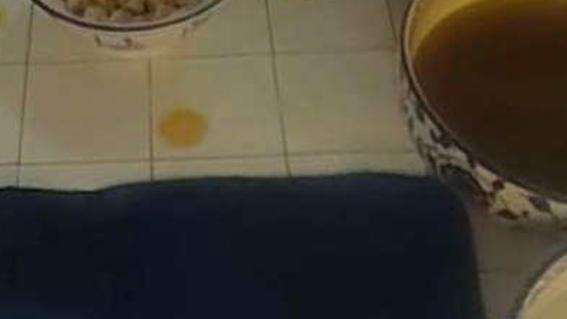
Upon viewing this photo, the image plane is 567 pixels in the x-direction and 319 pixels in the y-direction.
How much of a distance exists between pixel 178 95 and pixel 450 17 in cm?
21.0

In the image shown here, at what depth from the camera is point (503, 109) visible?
745 mm

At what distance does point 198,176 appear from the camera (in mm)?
715

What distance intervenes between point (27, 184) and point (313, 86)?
0.233 meters

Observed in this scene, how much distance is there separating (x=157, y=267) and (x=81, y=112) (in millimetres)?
177

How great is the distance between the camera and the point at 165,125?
727 mm

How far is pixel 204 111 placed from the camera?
74.2cm

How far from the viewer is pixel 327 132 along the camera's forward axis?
729 millimetres

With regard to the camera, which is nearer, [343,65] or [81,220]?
[81,220]

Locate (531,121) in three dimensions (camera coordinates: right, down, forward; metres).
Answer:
(0.181, -0.029, 0.750)

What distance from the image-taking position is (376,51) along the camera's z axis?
2.548 feet

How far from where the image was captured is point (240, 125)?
2.411ft

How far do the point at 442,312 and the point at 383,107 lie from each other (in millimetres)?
179

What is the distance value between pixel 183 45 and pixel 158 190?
0.422ft

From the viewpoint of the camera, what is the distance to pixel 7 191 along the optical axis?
68.2 cm

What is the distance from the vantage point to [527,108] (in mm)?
744

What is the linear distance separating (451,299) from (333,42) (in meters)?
0.255

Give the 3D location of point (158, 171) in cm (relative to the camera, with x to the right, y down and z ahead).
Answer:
(-9.3, 0.9, 71.1)

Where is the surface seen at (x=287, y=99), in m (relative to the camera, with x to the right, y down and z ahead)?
(0.003, -0.046, 0.753)

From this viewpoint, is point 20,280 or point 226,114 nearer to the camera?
point 20,280

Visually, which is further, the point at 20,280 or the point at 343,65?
the point at 343,65
